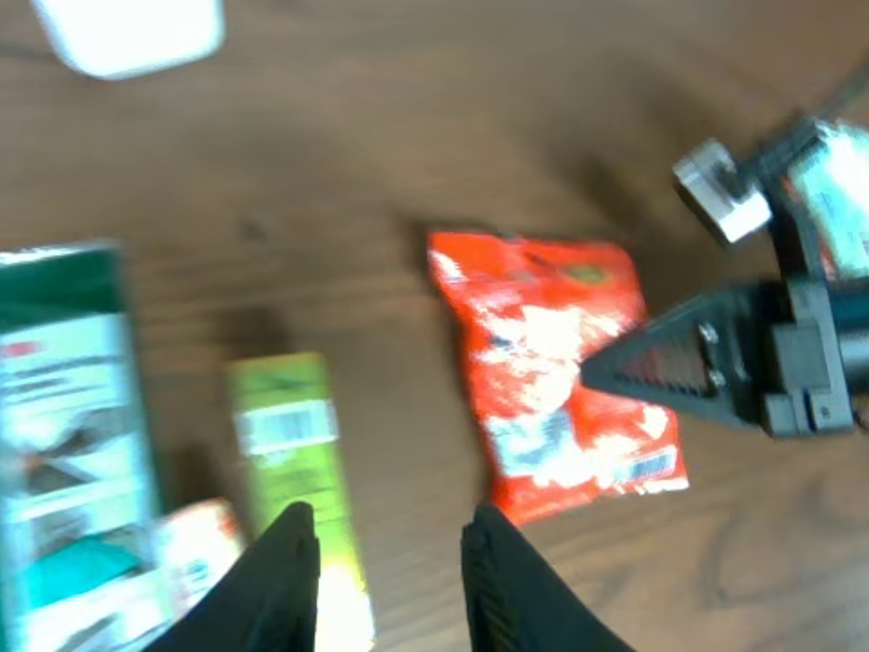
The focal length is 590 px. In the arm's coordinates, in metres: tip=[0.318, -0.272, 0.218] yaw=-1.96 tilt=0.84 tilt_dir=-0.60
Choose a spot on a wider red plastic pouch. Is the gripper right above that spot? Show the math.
Wider red plastic pouch: pixel (545, 297)
Spot straight below the gripper: (283, 543)
Error right in the picture ≈ 0.134 m
Error up in the picture ≈ 0.131 m
Picture right, in the arm's axes = (cos(yaw), sin(yaw)) = (cos(-1.96), sin(-1.96)) = (-0.379, -0.925)
Picture up, in the arm's axes = (-sin(yaw), cos(yaw)) = (0.925, -0.379)
Move = error right × picture right + error up × picture up = 0.134 × (-0.379, -0.925) + 0.131 × (0.925, -0.379) = (0.070, -0.174) m
Goal = tip + move = (0.318, -0.272) + (0.070, -0.174) = (0.388, -0.446) m
Length of the move = √(0.070² + (-0.174)²) = 0.188 m
Lined up (within 0.02 m)? 0.188 ≥ 0.02, so no
